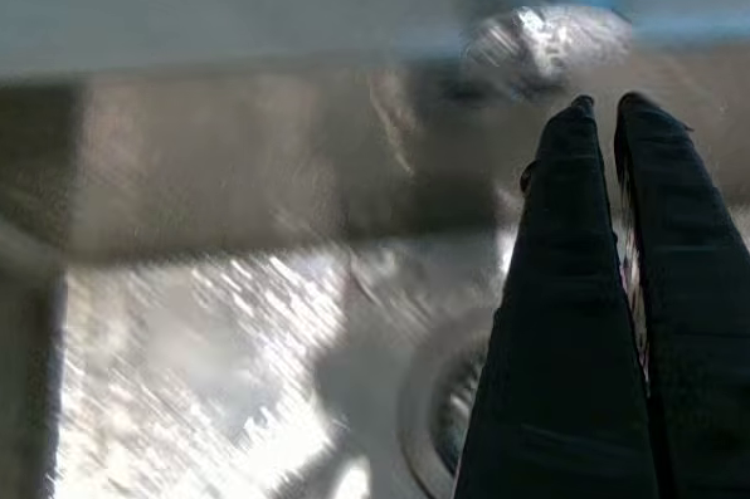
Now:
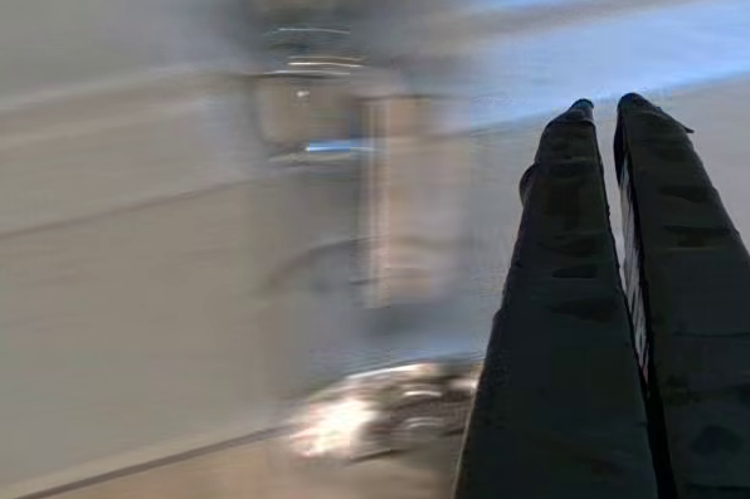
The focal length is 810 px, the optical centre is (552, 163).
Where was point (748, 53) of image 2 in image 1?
out of view
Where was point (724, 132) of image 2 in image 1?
out of view
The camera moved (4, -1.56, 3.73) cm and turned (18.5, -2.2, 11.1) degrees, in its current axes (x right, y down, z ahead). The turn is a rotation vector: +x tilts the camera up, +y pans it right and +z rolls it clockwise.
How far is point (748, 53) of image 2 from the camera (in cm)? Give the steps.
Match in image 1: out of view, so can't triangulate
Estimated depth ≈ 29.3 cm
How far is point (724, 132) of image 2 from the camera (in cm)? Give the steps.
Match in image 1: out of view, so can't triangulate
Estimated depth ≈ 28.1 cm
